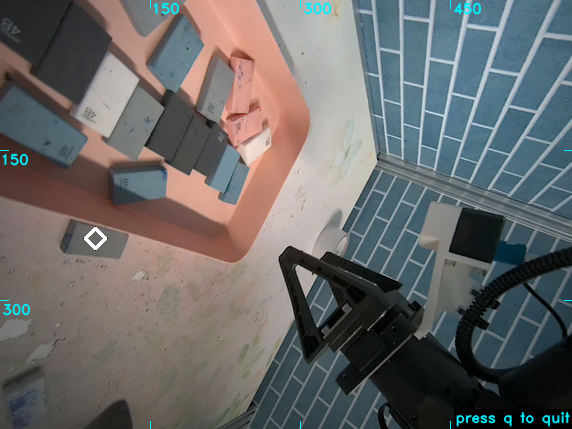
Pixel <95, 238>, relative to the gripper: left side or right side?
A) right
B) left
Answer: B
